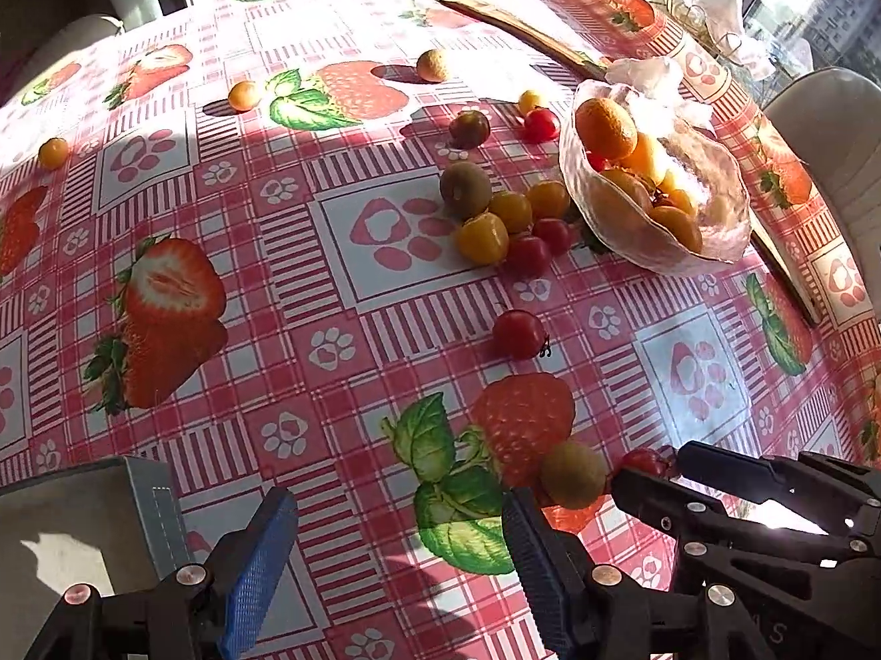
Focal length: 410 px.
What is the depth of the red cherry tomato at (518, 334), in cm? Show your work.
Actual span ~ 2.3 cm
Edges: (492, 334), (545, 334)
Span in pixels = 545 - 492 = 53 px
Distance from the camera = focal length * actual span / span in pixels = 410 * 2.3 / 53 = 17.8 cm
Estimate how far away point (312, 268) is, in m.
0.182
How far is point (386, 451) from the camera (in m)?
0.164
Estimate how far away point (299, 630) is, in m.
0.144
